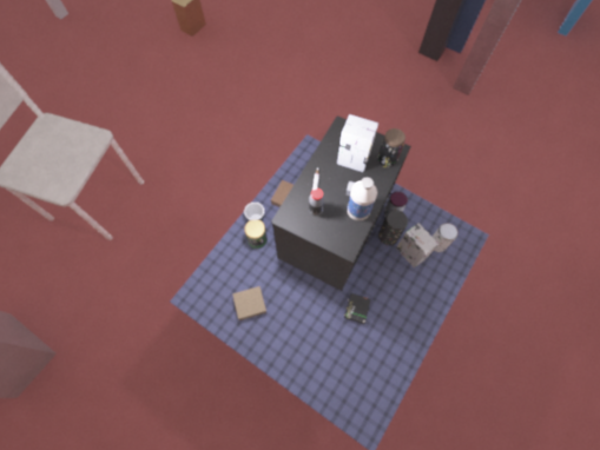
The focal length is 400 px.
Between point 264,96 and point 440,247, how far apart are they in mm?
1708

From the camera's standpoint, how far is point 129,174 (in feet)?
7.879

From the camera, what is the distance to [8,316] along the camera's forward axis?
78.47 inches

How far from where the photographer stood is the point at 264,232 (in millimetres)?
1401

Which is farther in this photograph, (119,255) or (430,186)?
(430,186)

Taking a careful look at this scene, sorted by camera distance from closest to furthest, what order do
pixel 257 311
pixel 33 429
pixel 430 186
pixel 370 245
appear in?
pixel 257 311
pixel 370 245
pixel 33 429
pixel 430 186

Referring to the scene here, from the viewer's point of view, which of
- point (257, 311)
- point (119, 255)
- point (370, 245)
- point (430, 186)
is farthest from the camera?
point (430, 186)

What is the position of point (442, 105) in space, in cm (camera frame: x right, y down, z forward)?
(93.9, -78.8, 262.2)

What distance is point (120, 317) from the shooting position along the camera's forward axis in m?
2.051

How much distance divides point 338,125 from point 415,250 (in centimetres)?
49.9

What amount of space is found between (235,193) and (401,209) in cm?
118.3

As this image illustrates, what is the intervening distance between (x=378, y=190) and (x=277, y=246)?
38.8cm

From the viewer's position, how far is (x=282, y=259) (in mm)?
1454

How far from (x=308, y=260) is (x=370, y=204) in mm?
326

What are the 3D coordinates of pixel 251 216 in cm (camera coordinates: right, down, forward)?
(-18.7, -3.4, 153.6)

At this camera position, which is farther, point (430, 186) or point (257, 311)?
point (430, 186)

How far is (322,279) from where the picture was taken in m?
1.419

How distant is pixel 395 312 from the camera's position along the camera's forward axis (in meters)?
1.390

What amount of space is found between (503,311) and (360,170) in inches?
52.87

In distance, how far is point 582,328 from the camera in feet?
6.673

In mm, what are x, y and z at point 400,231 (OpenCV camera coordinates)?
(345, 22, 1372)

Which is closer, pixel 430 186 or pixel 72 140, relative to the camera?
pixel 72 140

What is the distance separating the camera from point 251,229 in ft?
4.593
